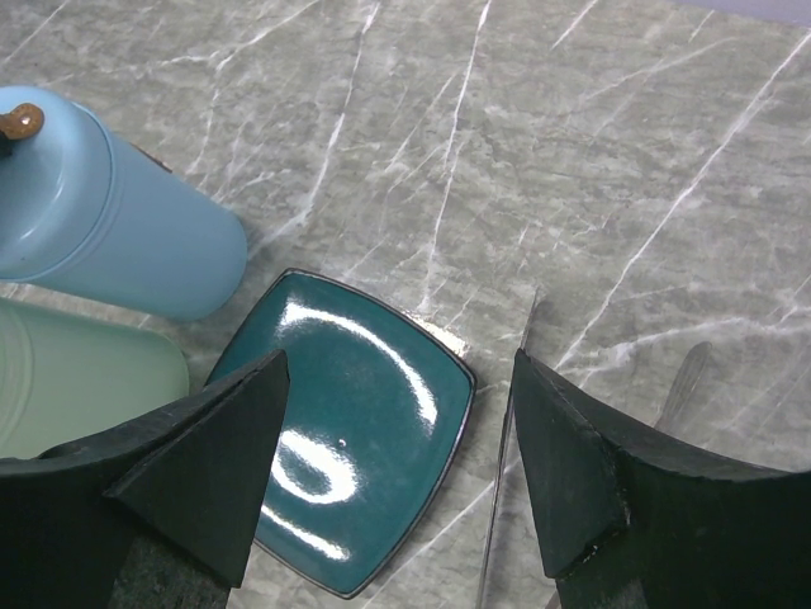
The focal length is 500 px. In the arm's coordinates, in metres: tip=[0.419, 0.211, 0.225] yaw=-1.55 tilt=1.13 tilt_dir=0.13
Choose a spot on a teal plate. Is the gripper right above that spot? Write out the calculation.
Teal plate: at (382, 399)
Where the gripper would land: (473, 396)
Offset right in the image ≈ -0.064 m
Offset up in the image ≈ -0.002 m
Image right, in the arm's axes = (cos(yaw), sin(yaw)) = (cos(-1.55), sin(-1.55)) = (0.021, -1.000)
Image up, in the arm's axes = (-sin(yaw), cos(yaw)) = (1.000, 0.021)
Move = offset right × image right + offset up × image up = -0.064 × (0.021, -1.000) + (-0.002) × (1.000, 0.021) = (-0.003, 0.064) m
New position = tip + move = (0.419, 0.211) + (-0.003, 0.064) = (0.416, 0.275) m
Distance to move = √((-0.003)² + 0.064²) = 0.064 m
Lined up (within 0.02 m)? 0.064 ≥ 0.02, so no
